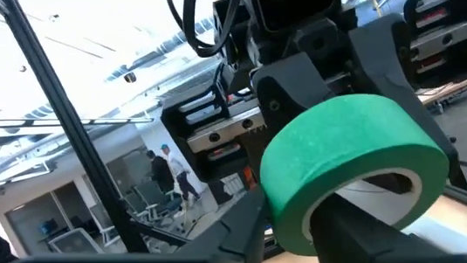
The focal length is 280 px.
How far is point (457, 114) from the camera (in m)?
4.332
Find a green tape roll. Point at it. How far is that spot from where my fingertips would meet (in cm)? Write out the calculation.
Where the fingertips would meet: pixel (285, 193), depth ≈ 10.9 cm
Green tape roll: pixel (355, 139), depth ≈ 8.4 cm
Ahead = object depth - fingertip depth = 8.4 - 10.9 = -2.5 cm
Right of the fingertips ≈ 1.9 cm
Down from the fingertips ≈ -2.0 cm
Distance = √(ahead² + right² + down²) = √((-2.5)² + 1.9² + (-2.0)²) = 3.7 cm
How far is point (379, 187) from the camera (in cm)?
11.0
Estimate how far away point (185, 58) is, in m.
4.898
